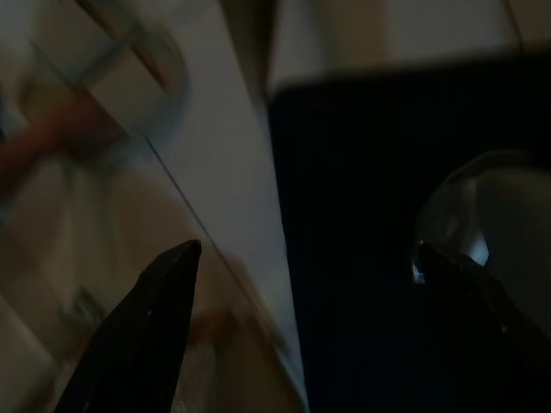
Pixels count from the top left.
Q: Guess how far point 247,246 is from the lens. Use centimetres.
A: Estimated at 70.6 centimetres.
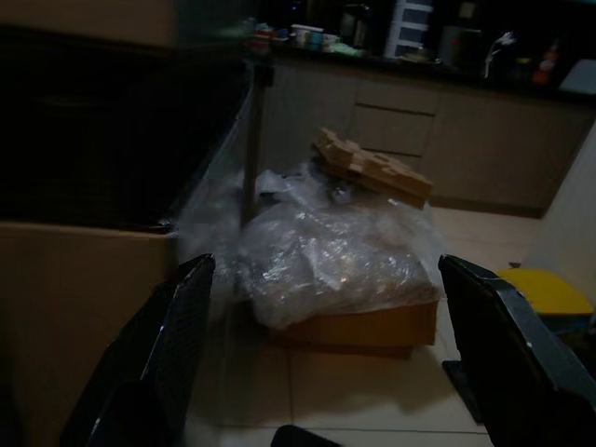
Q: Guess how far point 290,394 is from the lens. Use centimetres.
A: Estimated at 104.1 centimetres.
